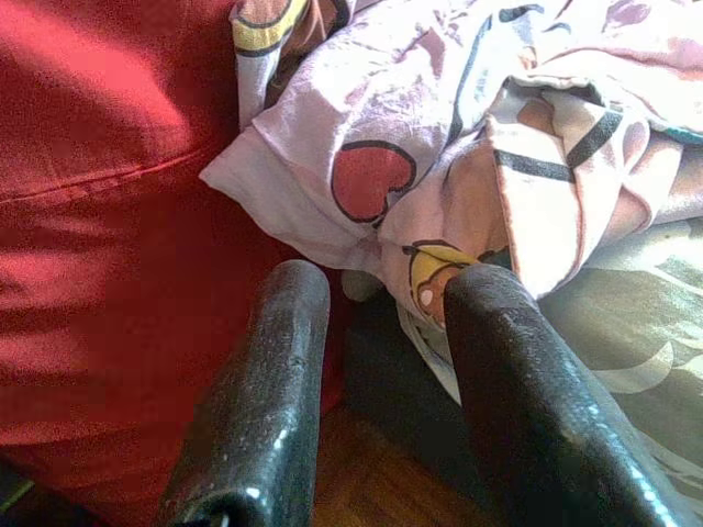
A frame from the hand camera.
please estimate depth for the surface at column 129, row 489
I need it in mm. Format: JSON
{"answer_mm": 444}

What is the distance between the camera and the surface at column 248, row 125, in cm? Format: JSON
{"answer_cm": 29.9}

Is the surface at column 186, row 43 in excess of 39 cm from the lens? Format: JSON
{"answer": false}

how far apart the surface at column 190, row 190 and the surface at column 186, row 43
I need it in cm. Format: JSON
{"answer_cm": 9.2}

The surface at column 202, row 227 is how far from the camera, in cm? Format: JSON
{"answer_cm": 32.5}

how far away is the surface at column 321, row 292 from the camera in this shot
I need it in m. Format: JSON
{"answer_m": 0.092}

